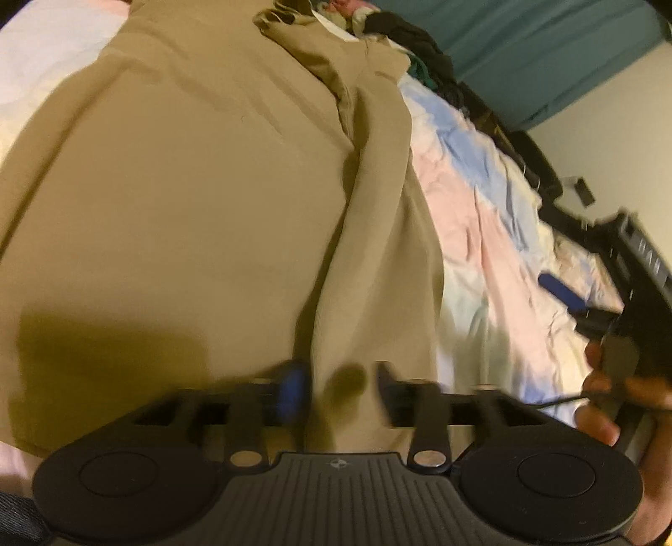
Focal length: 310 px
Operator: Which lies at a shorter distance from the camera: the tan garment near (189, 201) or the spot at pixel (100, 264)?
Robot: the spot at pixel (100, 264)
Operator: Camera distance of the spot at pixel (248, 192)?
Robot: 0.181 m
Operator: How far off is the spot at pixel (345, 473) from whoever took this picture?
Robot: 0.056 m
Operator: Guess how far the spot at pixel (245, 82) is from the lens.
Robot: 0.225 m
